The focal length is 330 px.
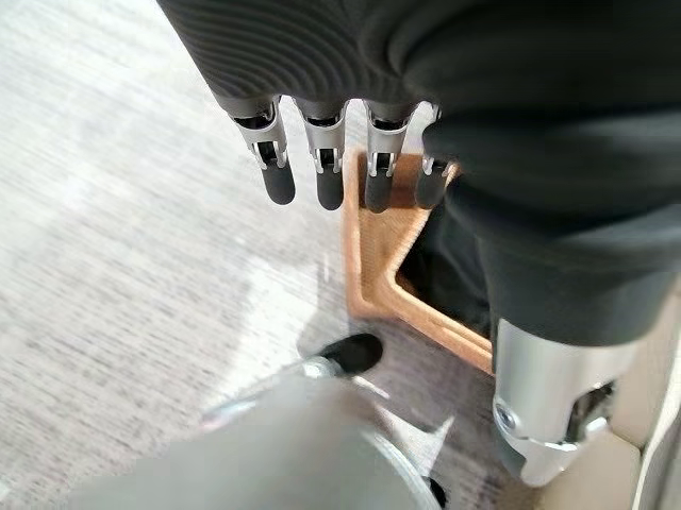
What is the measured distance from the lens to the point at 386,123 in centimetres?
12.5

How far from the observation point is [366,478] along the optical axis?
4.09 inches

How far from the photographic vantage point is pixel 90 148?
0.659 meters

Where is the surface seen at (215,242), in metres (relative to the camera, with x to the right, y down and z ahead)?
(-0.266, -0.056, 0.651)

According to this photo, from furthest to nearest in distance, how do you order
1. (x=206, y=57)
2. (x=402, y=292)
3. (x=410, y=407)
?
(x=410, y=407)
(x=402, y=292)
(x=206, y=57)

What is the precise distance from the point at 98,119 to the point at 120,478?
31.53 inches

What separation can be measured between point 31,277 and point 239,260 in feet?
1.185

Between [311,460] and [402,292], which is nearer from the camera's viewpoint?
[311,460]

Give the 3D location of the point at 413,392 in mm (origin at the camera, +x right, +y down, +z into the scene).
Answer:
(117, 228, 621)

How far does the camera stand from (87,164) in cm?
65.0

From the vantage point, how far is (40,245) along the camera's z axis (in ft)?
1.987

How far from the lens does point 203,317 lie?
0.611 m

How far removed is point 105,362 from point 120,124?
1.554 feet

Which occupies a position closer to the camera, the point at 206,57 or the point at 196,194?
the point at 206,57

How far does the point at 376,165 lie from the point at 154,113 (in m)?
0.744

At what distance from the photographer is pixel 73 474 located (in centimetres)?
51.8

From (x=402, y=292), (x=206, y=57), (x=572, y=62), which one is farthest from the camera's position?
(x=402, y=292)

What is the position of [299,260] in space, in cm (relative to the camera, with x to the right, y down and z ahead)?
(-10.3, -2.1, 66.3)

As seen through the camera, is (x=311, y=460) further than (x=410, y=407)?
No

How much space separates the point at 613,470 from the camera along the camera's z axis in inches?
15.00

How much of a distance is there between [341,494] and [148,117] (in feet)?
2.706

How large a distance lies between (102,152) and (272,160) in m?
0.713

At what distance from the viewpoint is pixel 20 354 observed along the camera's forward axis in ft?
1.812
